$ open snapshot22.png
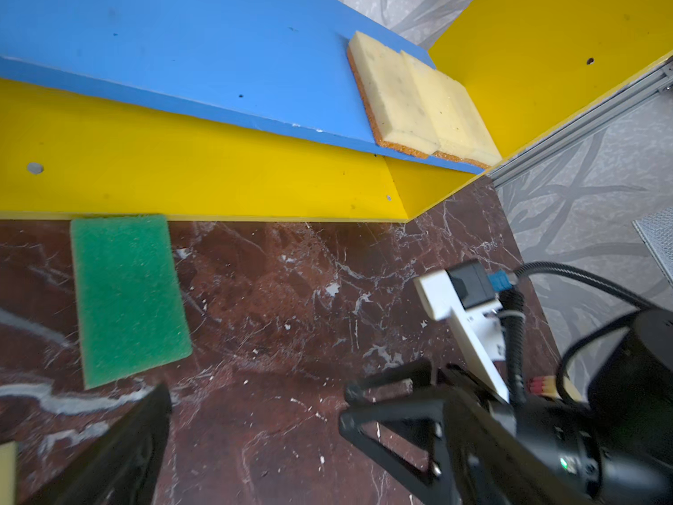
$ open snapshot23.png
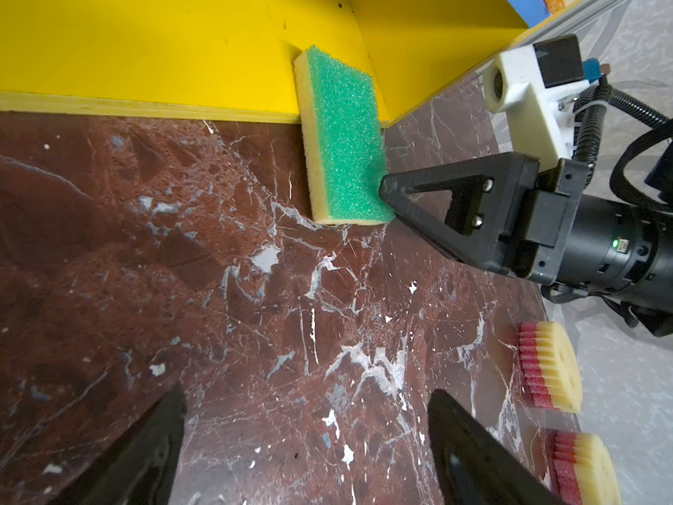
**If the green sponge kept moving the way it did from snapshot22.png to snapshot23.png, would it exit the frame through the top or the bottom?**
the top

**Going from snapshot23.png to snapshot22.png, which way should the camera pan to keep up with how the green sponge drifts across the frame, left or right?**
left

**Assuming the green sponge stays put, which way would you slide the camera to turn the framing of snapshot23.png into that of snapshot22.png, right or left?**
right

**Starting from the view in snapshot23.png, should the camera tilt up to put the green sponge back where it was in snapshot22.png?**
yes

